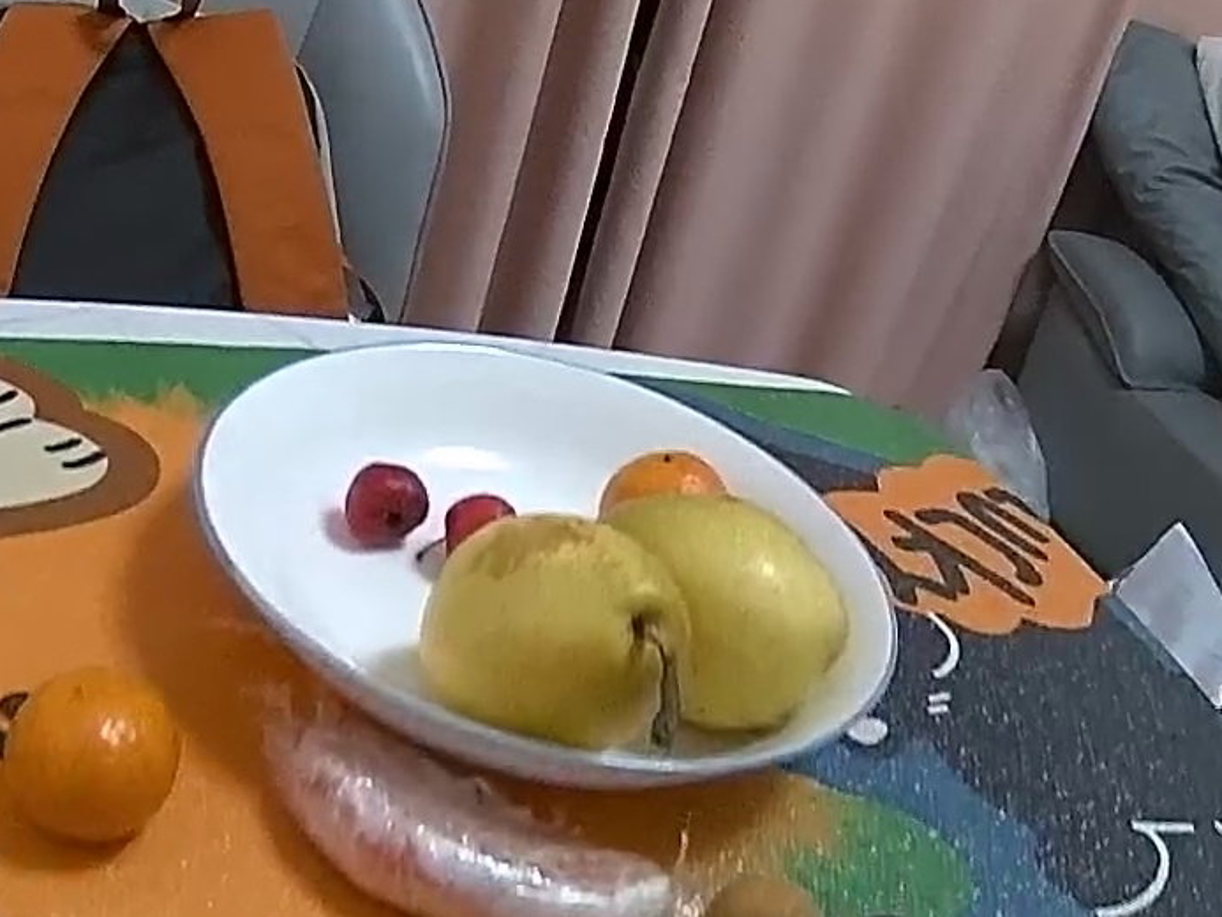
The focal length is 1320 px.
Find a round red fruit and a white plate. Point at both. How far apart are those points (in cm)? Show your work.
Round red fruit: pixel (381, 505), depth ≈ 39.5 cm
White plate: pixel (538, 432), depth ≈ 45.2 cm
Difference in the image plane ≈ 6.0 cm
Depth difference = 45.2 - 39.5 = 5.7 cm
Total distance = √(difference in the image plane² + depth difference²) = √(6.0² + 5.7²) = 8.3 cm
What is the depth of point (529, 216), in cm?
170.6
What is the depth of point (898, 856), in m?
0.35
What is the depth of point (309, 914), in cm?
29.5
